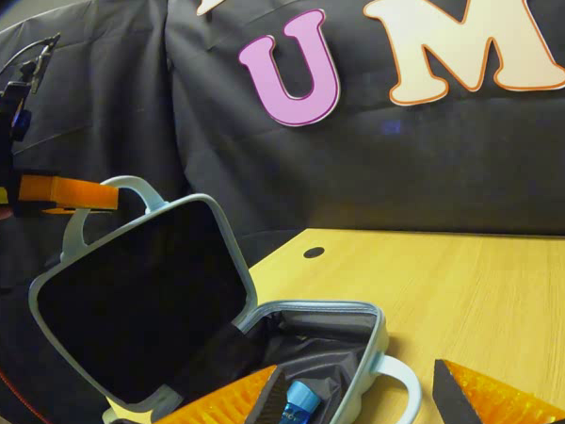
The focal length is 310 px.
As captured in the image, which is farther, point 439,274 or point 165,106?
point 165,106

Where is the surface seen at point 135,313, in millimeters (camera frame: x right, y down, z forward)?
(-186, 128, 319)

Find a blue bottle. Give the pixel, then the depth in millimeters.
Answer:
(296, 406), 290 millimeters

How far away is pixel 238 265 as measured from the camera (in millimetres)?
449

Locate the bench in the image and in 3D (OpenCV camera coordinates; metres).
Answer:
[552, 318], at (0.379, 0.169, 0.281)

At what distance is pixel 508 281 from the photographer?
1.317 ft

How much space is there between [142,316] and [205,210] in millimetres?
183

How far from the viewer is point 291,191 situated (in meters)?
0.89

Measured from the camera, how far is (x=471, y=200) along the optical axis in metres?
0.57

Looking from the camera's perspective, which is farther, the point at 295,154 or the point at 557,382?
the point at 295,154

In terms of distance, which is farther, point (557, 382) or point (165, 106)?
point (165, 106)

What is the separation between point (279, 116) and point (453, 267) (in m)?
0.60

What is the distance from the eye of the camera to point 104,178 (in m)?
0.88

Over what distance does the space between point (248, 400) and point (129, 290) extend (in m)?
0.28

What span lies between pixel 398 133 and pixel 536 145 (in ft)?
0.98

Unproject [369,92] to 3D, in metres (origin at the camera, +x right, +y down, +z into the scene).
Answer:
(0.177, -0.307, 0.613)

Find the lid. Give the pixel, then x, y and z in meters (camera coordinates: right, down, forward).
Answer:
(148, 298), at (-0.172, 0.112, 0.337)

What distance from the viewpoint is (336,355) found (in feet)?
1.26

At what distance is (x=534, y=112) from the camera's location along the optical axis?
405 mm

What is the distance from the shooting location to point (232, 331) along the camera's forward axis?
1.382 feet
